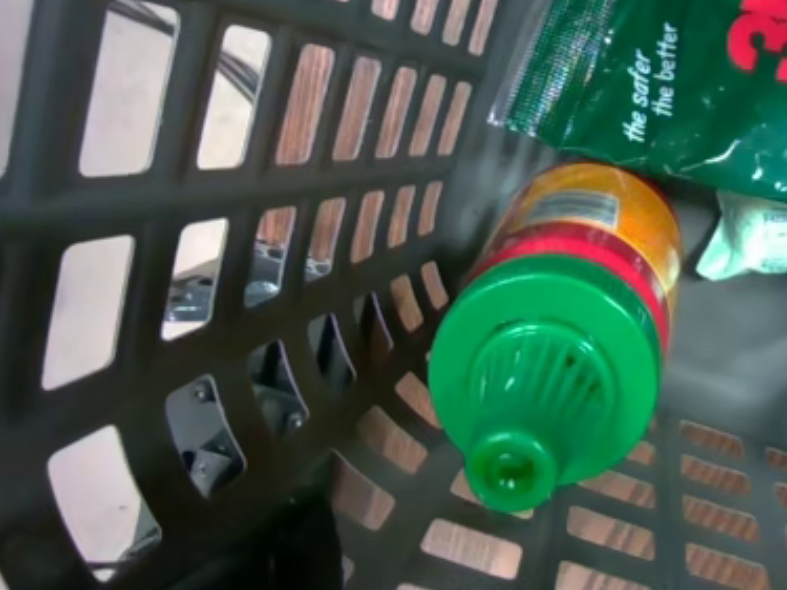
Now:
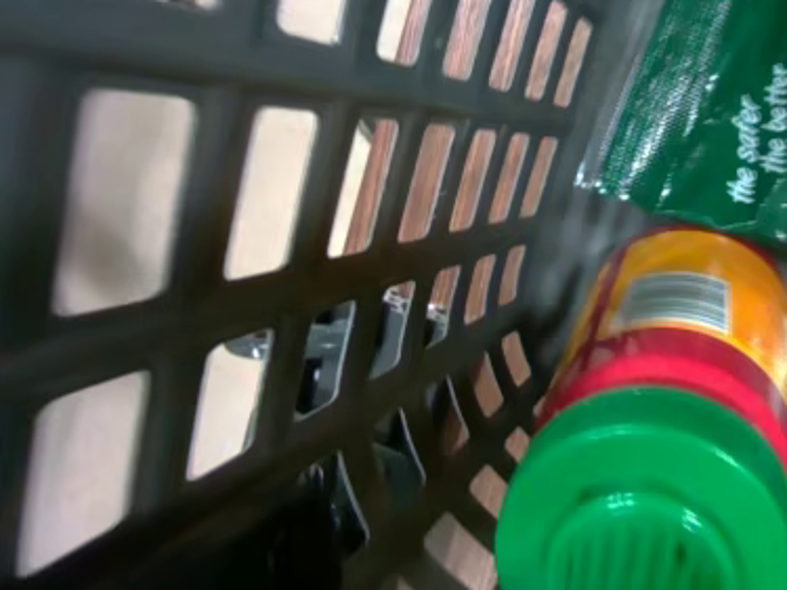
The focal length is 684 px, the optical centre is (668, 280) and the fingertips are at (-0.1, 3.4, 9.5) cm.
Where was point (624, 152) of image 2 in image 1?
[532, 94]
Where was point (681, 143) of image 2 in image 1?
[582, 89]
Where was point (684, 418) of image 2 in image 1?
[577, 272]
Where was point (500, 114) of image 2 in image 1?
[421, 55]
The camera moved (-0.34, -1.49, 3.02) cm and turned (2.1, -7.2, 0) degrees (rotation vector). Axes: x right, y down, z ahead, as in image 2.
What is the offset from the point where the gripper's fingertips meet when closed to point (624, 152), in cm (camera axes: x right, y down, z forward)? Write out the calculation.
Same point in image 1: (532, 94)
Lens distortion: small
Corrected for the turn = (532, 94) rotated by (-2.1, 7.2, 0) degrees = (620, 124)
Shift in y = 124 - 152 = -28 px
Pixels from centre = 124 - 280 = -156 px
Depth = (focal length * move down - pixels from centre * move ahead) / shift = (684 * (-1.49) - (-156) * 3.02) / (-28) = (-1019.16 - (-471.12)) / (-28) = -548.04 / (-28) = 19.6 cm
Right of the camera = (x - centre x) * depth / focal length = (624 - 668) * 19.6 / 684 = -1.3 cm
Down from the camera = (y - centre y) * depth / focal length = (152 - 280) * 19.6 / 684 = -3.7 cm
Offset = (right, down, depth) - fingertips = (-1.3, -3.7, 19.6) - (-0.1, 3.4, 9.5) = (-1.2, -7.1, 10.1) cm
Between the fingers? no
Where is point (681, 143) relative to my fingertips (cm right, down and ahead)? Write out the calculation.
Same point in image 1: (582, 89)
Lens distortion: small
Corrected for the turn = (582, 89) rotated by (-2.1, 7.2, 0) degrees = (669, 117)
Shift in y = 117 - 143 = -26 px
Pixels from centre = 117 - 280 = -163 px
Depth = (focal length * move down - pixels from centre * move ahead) / shift = (684 * (-1.49) - (-163) * 3.02) / (-26) = (-1019.16 - (-492.26)) / (-26) = -526.9 / (-26) = 20.3 cm
Right of the camera = (x - centre x) * depth / focal length = (681 - 668) * 20.3 / 684 = 0.4 cm
Down from the camera = (y - centre y) * depth / focal length = (143 - 280) * 20.3 / 684 = -4.1 cm
Offset = (right, down, depth) - fingertips = (0.4, -4.1, 20.3) - (-0.1, 3.4, 9.5) = (0.5, -7.5, 10.8) cm
Between the fingers? no
